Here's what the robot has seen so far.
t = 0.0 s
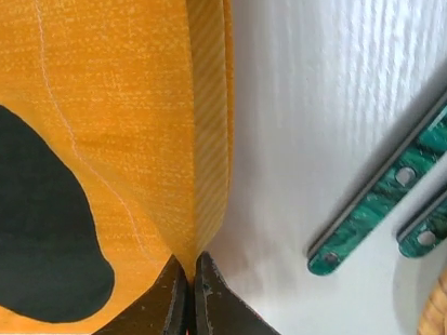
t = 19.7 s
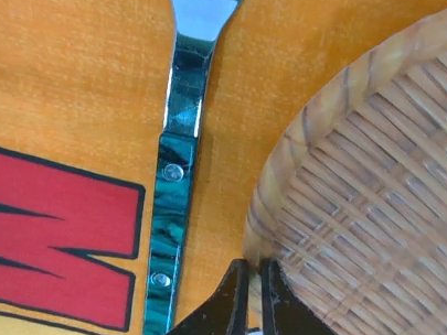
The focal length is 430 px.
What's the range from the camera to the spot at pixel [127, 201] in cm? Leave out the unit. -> 16.0
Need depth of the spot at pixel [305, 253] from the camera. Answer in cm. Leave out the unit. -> 14.6
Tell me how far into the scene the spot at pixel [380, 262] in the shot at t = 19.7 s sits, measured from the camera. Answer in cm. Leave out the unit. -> 14.4
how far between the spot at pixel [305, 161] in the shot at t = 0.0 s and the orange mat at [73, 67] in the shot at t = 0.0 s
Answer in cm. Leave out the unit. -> 8.7
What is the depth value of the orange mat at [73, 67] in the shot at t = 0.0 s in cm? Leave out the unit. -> 14.1
